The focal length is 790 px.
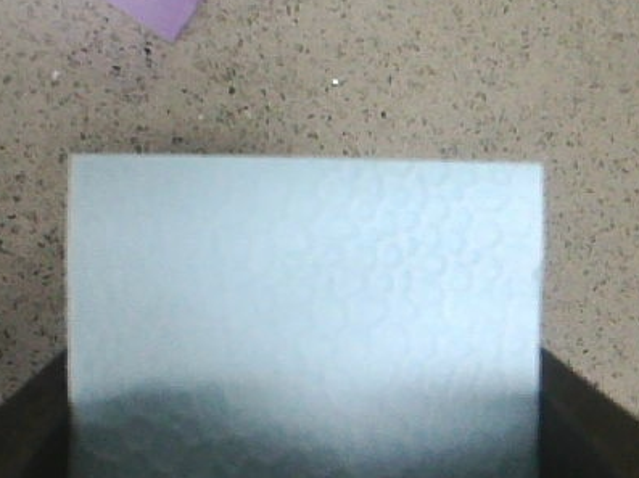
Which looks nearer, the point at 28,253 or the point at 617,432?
the point at 617,432

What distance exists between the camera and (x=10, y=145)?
0.751ft

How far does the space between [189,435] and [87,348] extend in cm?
1.6

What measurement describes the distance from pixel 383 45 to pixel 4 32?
128 millimetres

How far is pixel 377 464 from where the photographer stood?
0.316 ft

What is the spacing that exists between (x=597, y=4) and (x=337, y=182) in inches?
10.62

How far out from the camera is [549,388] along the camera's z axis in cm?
9.8

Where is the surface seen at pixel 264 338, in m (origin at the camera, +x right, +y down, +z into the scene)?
(-0.007, 0.012, 0.096)

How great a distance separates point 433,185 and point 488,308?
0.054 feet

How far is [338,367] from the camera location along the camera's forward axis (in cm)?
9.6

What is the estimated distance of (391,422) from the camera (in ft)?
0.317

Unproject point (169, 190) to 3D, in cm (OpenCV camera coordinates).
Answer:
(-1.8, -0.6, 9.5)

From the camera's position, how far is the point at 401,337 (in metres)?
0.097

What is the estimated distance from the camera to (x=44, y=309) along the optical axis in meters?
0.224

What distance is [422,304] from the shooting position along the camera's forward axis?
0.097 metres

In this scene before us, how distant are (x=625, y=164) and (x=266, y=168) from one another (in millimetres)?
252

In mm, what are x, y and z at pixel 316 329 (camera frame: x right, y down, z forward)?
(0, 11, 96)

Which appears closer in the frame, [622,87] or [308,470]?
[308,470]

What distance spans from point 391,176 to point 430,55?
0.205m

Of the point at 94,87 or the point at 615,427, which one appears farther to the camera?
the point at 94,87

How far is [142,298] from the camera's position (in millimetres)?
95

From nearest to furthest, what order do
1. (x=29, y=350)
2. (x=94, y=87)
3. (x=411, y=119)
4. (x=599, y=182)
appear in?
(x=29, y=350), (x=94, y=87), (x=411, y=119), (x=599, y=182)

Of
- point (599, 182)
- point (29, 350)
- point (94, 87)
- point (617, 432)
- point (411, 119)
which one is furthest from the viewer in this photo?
point (599, 182)
